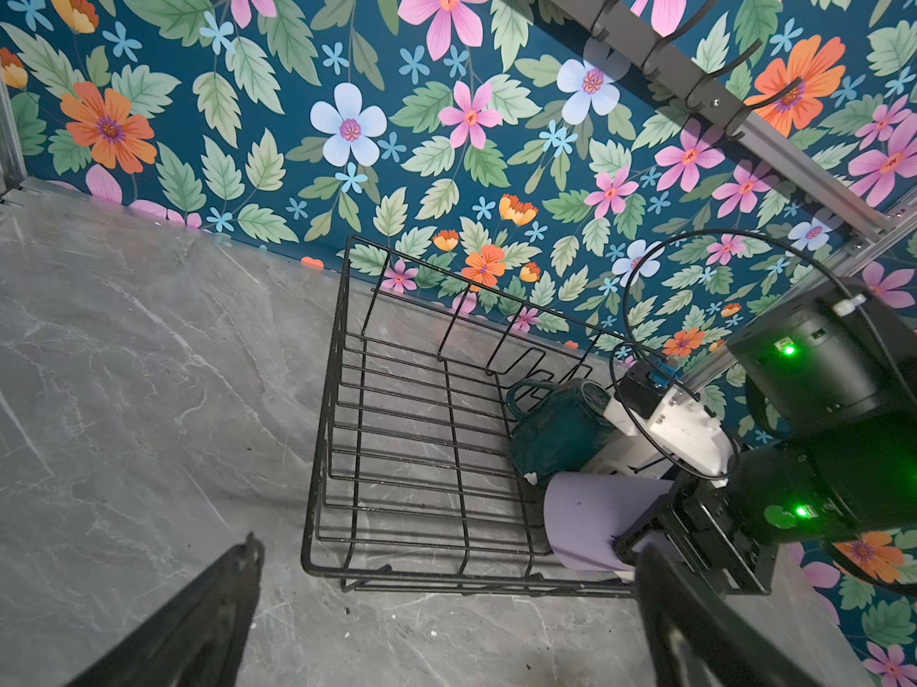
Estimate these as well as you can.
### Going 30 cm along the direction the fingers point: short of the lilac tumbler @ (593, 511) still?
nope

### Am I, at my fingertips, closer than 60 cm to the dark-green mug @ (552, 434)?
yep

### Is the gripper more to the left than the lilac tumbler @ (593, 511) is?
yep

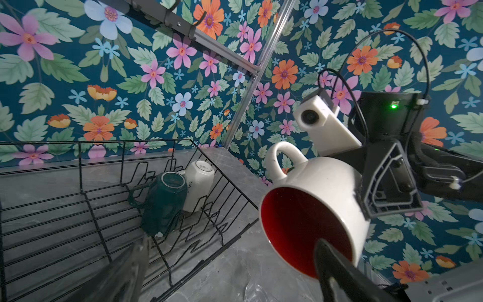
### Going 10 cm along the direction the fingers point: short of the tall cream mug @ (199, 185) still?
yep

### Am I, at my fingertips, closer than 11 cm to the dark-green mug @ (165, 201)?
nope

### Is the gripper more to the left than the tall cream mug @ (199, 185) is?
nope

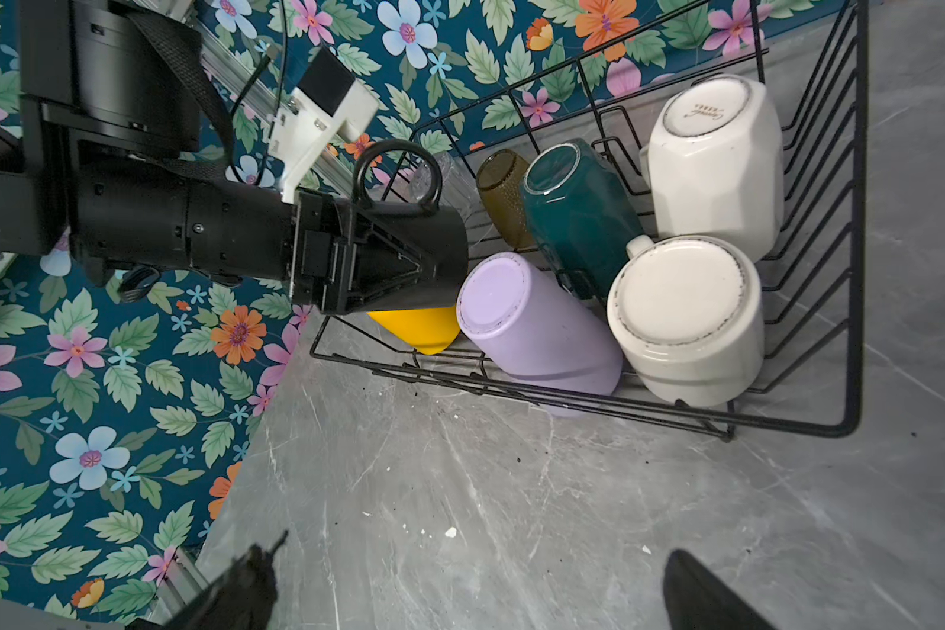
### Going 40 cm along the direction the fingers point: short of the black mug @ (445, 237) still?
nope

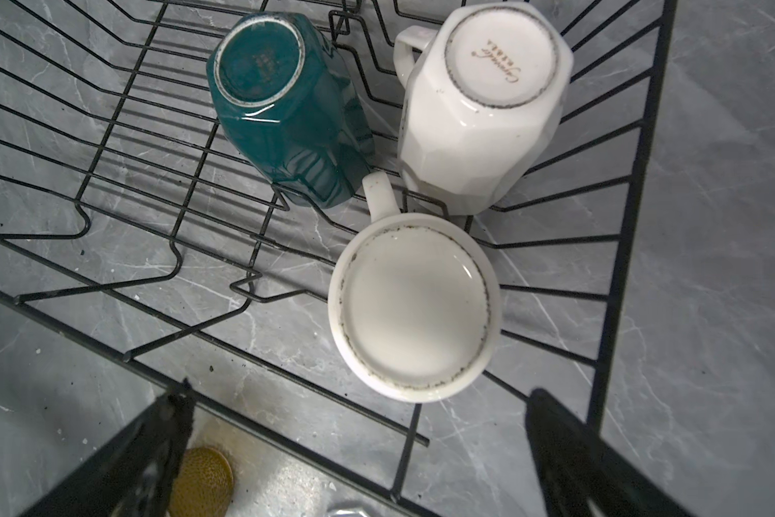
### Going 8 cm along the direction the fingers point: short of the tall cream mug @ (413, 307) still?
nope

